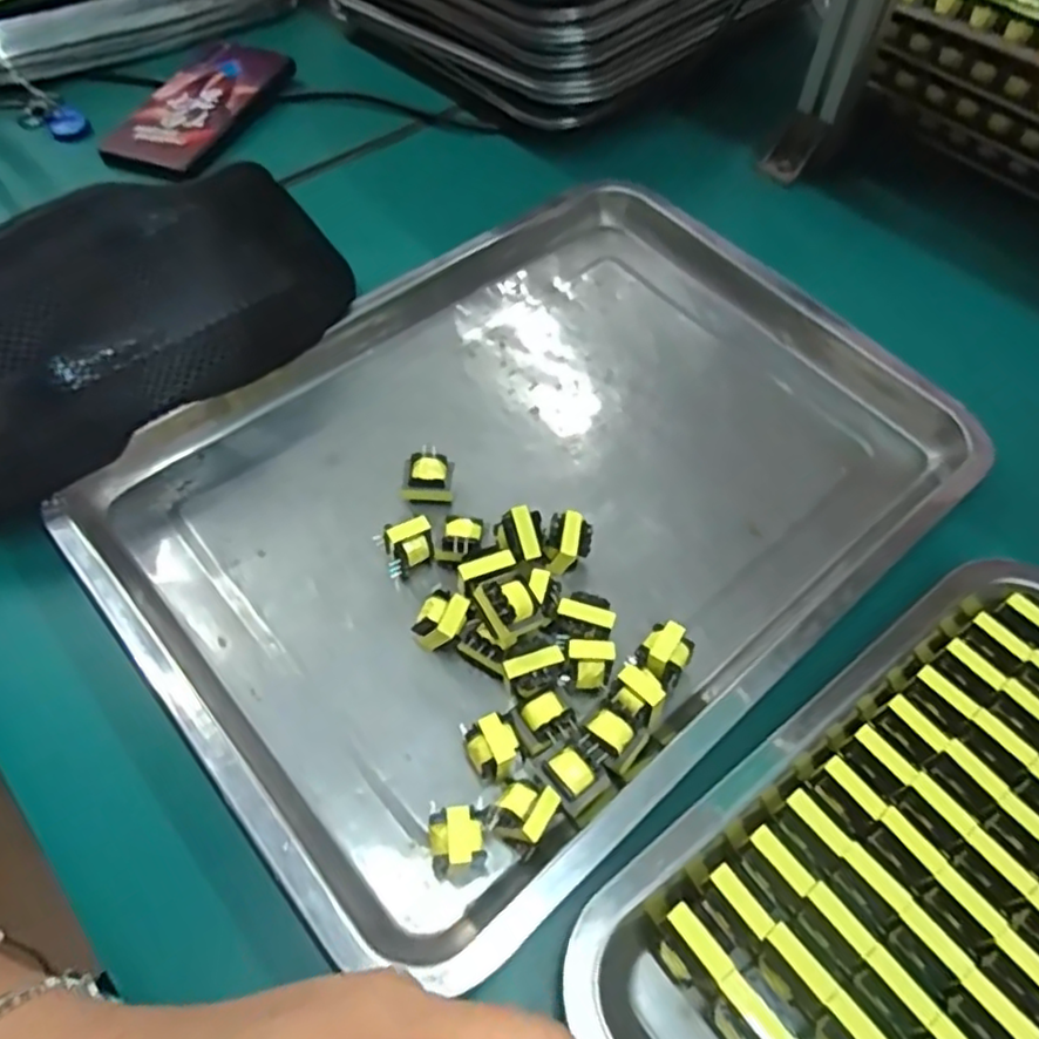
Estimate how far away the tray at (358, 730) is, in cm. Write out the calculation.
Endpoints: (893, 355), (314, 940)
Actual size ≈ 41.0 cm
Size in the image = √((893 - 314)² + (940 - 355)²) = 823 px
Focal length ≈ 760 px
Distance = focal length × actual size / size in the image = 760 × 41.0 / 823 = 37.9 cm
